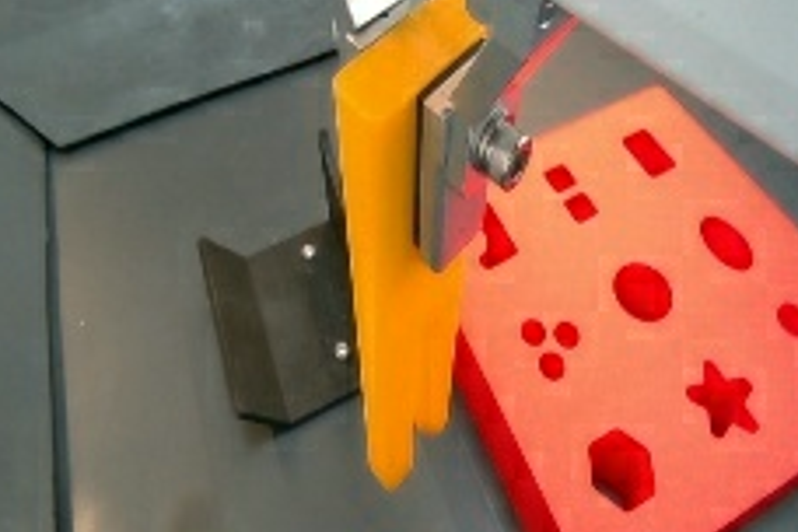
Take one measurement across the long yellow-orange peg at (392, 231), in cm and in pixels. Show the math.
True span ≈ 14.6 cm
Edge pixels: (371, 468), (413, 12)
Span in the image = √((413 − 371)² + (468 − 12)²) = 458 px
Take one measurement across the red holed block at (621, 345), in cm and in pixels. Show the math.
True span ≈ 23.2 cm
Edge pixels: (487, 443), (790, 223)
Span in the image = √((790 − 487)² + (443 − 223)²) = 374 px
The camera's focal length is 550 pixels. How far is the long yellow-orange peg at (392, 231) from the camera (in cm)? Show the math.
Distance = focal length × true span ÷ span in the image = 550 × 14.6 ÷ 458 = 17.5 cm
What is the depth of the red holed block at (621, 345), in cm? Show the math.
Distance = focal length × true span ÷ span in the image = 550 × 23.2 ÷ 374 = 34.1 cm
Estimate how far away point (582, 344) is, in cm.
32.3
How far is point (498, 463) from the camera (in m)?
0.337
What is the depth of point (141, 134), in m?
0.510
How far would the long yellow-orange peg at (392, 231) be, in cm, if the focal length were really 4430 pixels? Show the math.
Distance = focal length × true span ÷ span in the image = 4430 × 14.6 ÷ 458 = 141.2 cm
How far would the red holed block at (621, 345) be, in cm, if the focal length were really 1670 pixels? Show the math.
Distance = focal length × true span ÷ span in the image = 1670 × 23.2 ÷ 374 = 103.6 cm
